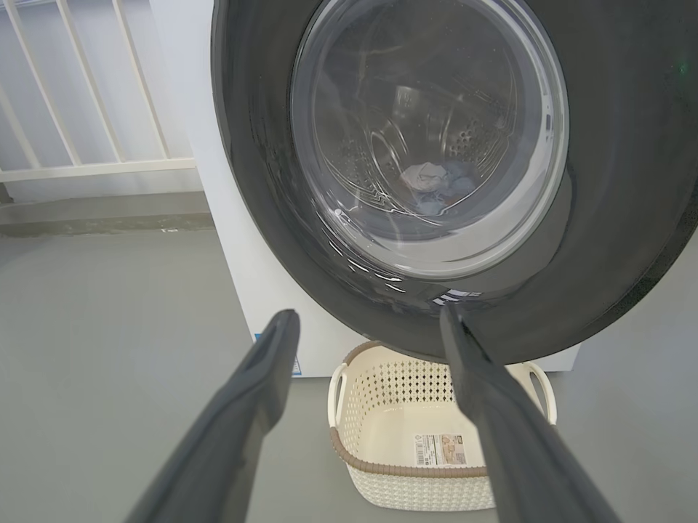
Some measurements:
<question>How much further away from here is the point at x=628, y=492 than the point at x=230, y=43?
[a] 73 millimetres
[b] 41 millimetres
[c] 13 millimetres
[d] 23 millimetres</question>
<answer>a</answer>
<question>From the camera, how far is the point at x=1, y=282?
[a] 1824 millimetres
[b] 1127 millimetres</question>
<answer>b</answer>
<question>Which is closer to the camera if you compare the point at x=201, y=353 and the point at x=242, y=161?
[a] the point at x=201, y=353
[b] the point at x=242, y=161</question>
<answer>b</answer>
<question>Which of the point at x=222, y=22 and the point at x=99, y=65 is at the front, depth-wise?
[a] the point at x=99, y=65
[b] the point at x=222, y=22</question>
<answer>b</answer>
